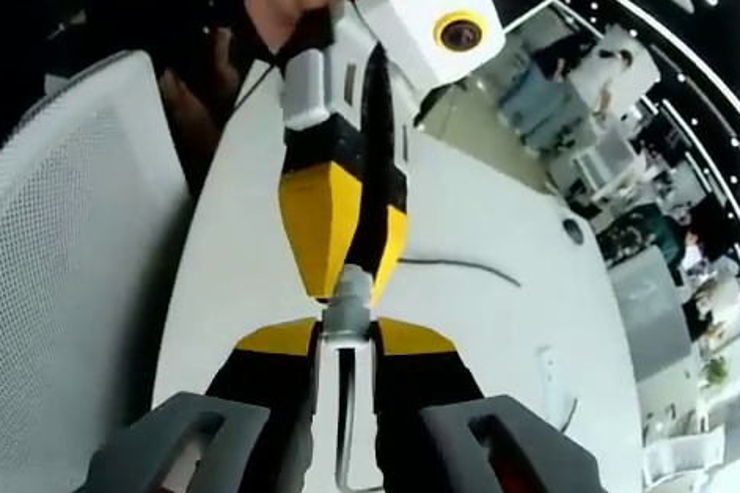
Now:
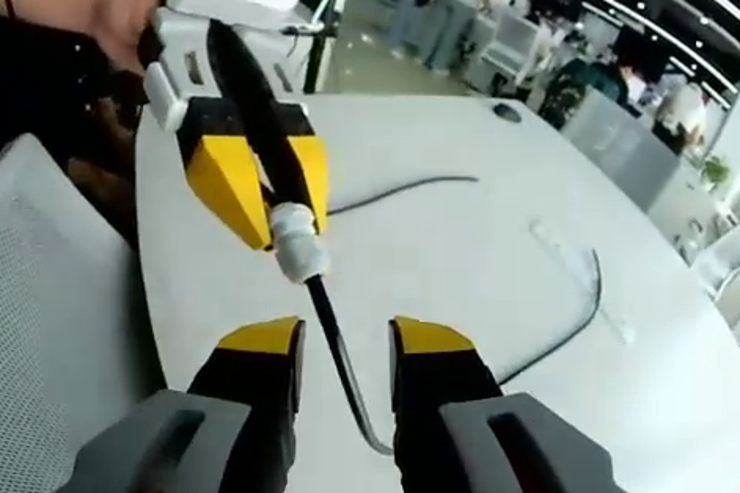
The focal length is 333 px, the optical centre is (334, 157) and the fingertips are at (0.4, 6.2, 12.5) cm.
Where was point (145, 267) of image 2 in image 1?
[195, 220]
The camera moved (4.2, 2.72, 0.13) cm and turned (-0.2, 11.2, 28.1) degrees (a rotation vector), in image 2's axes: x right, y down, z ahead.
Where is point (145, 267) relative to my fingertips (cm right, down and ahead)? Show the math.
Same point in image 1: (195, 220)
Lens distortion: too large to triangulate
Depth: about 29.2 cm
Right of the camera: about -19.6 cm
Down from the camera: about 11.4 cm
From the fingertips = (right, down, depth) - fingertips = (-19.6, 11.4, 29.2) - (0.4, 6.2, 12.5) = (-20.0, 5.2, 16.7) cm
Between the fingers? no
